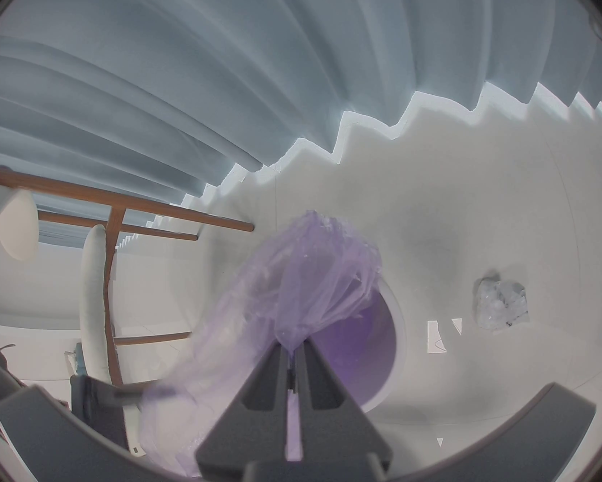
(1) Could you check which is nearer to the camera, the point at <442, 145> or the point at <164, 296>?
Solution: the point at <442, 145>
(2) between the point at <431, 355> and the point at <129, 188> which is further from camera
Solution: the point at <129, 188>
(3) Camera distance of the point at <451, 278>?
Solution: 12.6 in
